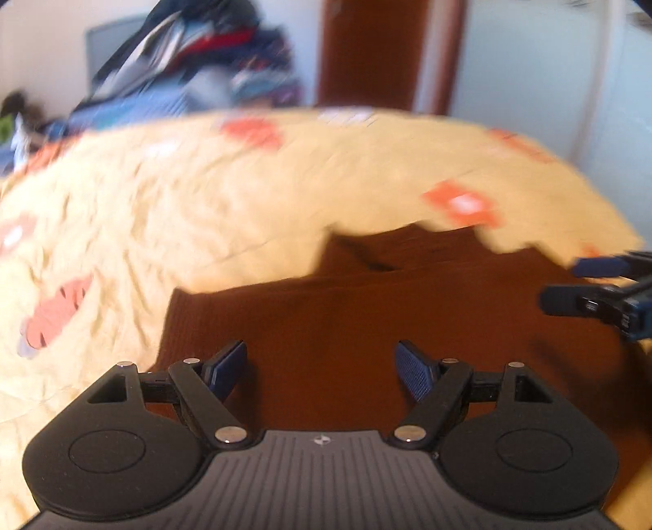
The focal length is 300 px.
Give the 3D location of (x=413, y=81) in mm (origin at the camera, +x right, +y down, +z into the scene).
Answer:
(820, -1754, 2316)

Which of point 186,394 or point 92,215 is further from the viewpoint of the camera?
point 92,215

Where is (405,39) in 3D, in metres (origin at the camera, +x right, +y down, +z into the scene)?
(0.711, -2.023, 2.000)

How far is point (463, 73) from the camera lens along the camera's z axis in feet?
3.836

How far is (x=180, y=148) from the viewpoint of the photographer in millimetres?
370

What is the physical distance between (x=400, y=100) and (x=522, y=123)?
1.779 metres

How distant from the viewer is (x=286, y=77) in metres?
1.712

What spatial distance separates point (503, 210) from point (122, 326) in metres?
0.401

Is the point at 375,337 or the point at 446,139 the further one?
the point at 446,139

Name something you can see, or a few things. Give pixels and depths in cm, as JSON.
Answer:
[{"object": "yellow flowered bedsheet", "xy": [171, 212], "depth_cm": 26.2}, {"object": "dark brown knit garment", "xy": [366, 309], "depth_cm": 20.0}]

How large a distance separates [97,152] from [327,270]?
0.448m

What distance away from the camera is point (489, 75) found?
1.010 metres

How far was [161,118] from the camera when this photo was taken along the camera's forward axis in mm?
597

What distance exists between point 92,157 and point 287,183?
34.5 cm

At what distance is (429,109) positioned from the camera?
2.297m

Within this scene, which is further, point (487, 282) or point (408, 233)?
point (408, 233)

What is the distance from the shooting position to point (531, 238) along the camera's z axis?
285 mm

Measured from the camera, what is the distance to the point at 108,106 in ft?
1.943
